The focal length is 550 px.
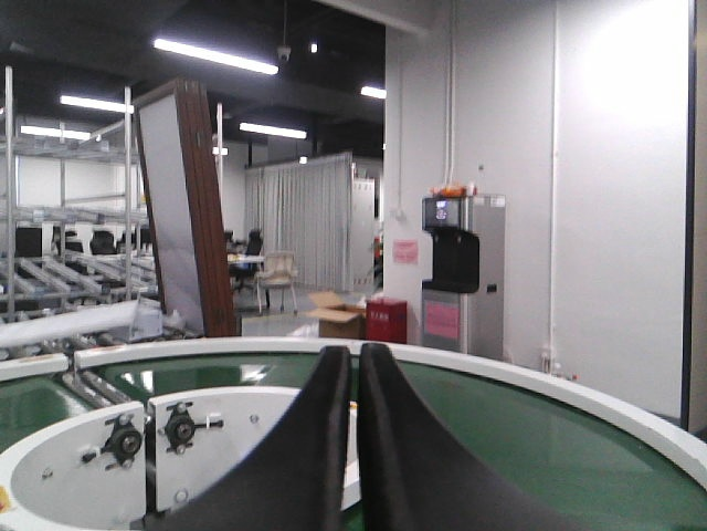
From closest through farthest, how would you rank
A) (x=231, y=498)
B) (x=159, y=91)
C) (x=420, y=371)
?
1. (x=231, y=498)
2. (x=420, y=371)
3. (x=159, y=91)

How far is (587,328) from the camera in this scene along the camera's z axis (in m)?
3.441

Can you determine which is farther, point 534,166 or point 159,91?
point 534,166

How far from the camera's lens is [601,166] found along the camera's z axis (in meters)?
3.352

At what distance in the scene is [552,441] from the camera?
1064 millimetres

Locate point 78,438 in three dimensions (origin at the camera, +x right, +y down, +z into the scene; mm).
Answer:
(-494, 341, 995)

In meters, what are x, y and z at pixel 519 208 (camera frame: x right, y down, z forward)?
(1.136, -0.277, 3.762)

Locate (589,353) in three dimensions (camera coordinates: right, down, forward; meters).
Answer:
(1.465, 0.650, 3.435)

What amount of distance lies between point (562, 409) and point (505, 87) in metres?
3.069

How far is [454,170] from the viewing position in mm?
4192

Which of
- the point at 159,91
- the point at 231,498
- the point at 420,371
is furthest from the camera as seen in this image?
the point at 159,91

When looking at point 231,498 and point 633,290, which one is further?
point 633,290

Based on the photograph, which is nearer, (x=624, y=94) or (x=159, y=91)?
(x=159, y=91)

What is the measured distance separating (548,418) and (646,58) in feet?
8.995

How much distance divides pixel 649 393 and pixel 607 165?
4.450 feet

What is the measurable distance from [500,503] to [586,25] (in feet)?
12.685

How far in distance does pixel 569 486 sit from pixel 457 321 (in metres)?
2.688

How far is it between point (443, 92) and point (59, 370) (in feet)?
11.649

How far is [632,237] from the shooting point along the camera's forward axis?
323.1cm

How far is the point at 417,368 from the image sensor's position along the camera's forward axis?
154.5 cm

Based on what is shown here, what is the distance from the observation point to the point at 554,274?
141.14 inches

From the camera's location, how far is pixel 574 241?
11.407 feet

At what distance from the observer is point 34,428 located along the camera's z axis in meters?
1.083
